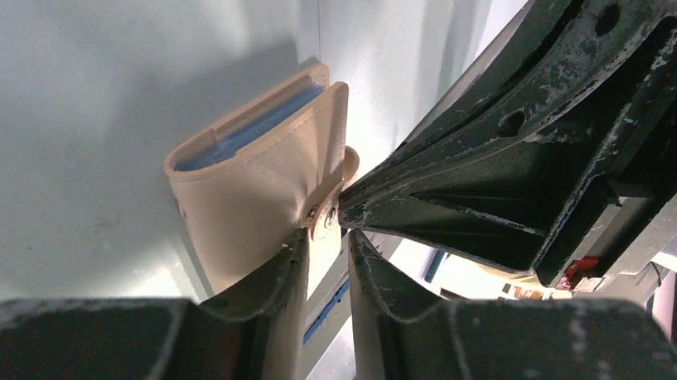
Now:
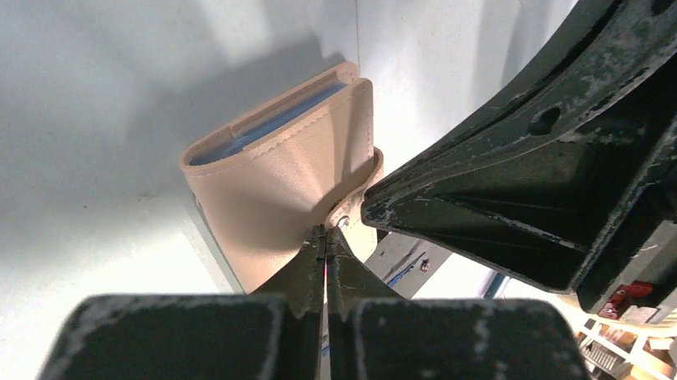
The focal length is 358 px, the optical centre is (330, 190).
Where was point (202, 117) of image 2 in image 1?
[185, 118]
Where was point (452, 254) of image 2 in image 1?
[397, 240]
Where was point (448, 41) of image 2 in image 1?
[398, 40]
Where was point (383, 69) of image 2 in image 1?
[345, 67]
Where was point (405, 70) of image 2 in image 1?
[363, 68]
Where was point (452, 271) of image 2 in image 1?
[398, 256]
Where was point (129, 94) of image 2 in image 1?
[113, 96]
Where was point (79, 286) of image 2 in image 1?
hidden
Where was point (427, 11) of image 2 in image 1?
[382, 12]
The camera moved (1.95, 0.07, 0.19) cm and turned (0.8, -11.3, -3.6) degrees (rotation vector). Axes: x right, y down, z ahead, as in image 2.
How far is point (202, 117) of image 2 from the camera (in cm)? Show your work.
Match in image 1: (185, 118)
Lens distortion: small
With the camera's turn undone = (185, 118) rotated by (-0.8, 11.3, 3.6) degrees = (267, 121)
Parallax in x = 267 - 202 = 65 px
Pixels from centre = 267 - 330 = -63 px
Depth = (focal length × move right - pixels from centre × move ahead) / parallax = (358 × 1.95 - (-63) × 0.19) / 65 = (698.1 - (-11.97)) / 65 = 710.07 / 65 = 10.9 cm
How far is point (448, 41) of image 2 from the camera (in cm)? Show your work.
Match in image 1: (398, 40)
Lens distortion: small
With the camera's turn undone = (398, 40) rotated by (-0.8, 11.3, 3.6) degrees = (484, 44)
Parallax in x = 484 - 448 = 36 px
Pixels from centre = 484 - 330 = 154 px
Depth = (focal length × move right - pixels from centre × move ahead) / parallax = (358 × 1.95 - 154 × 0.19) / 36 = (698.1 - 29.26) / 36 = 668.84 / 36 = 18.6 cm
